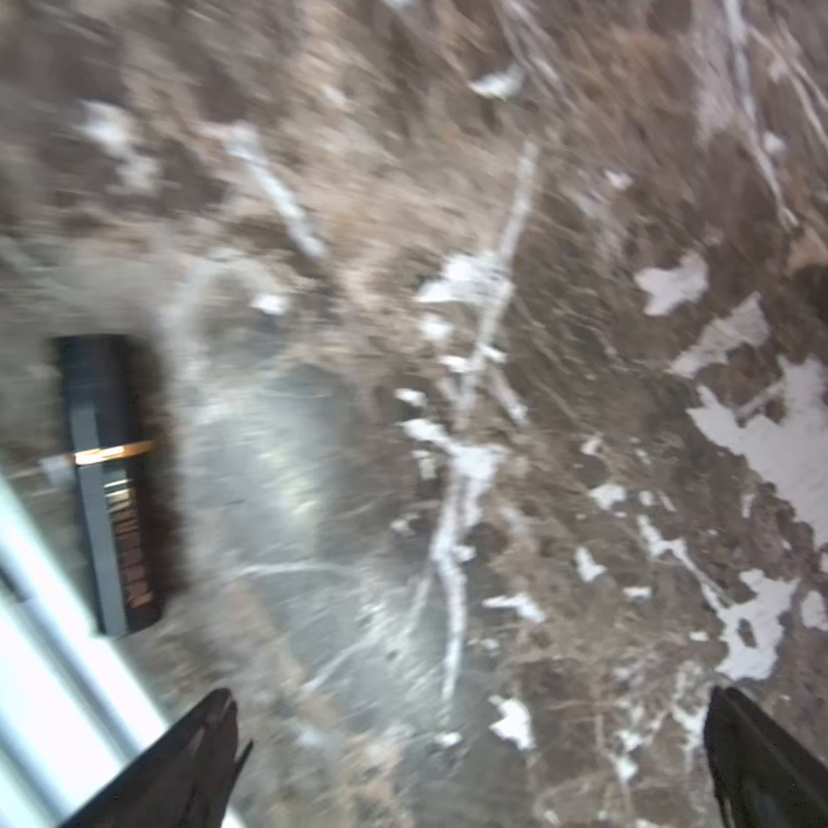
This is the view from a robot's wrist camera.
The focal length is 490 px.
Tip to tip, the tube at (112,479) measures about eighty-three millimetres.
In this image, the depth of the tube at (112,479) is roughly one hundred forty-three millimetres.
